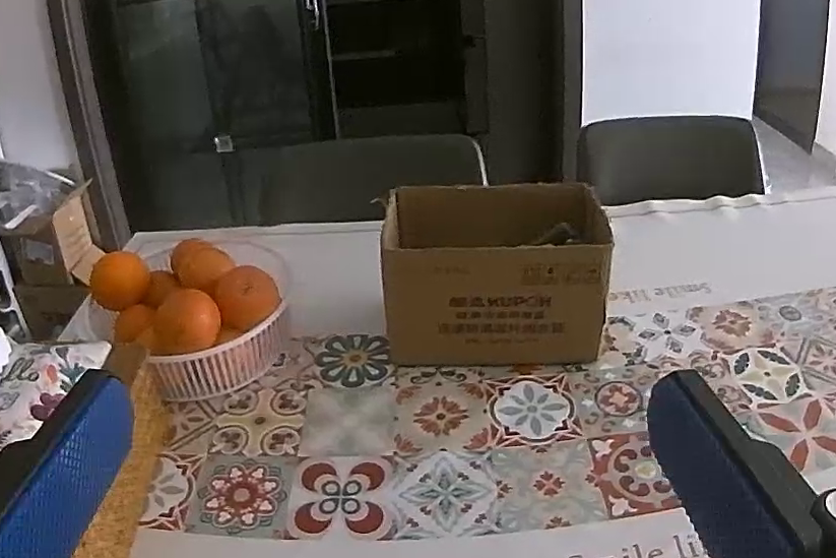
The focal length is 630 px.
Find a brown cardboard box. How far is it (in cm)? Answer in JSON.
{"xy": [496, 276], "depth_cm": 60.1}
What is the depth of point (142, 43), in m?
1.801
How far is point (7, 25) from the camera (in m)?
1.654
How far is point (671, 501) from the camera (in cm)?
46.0
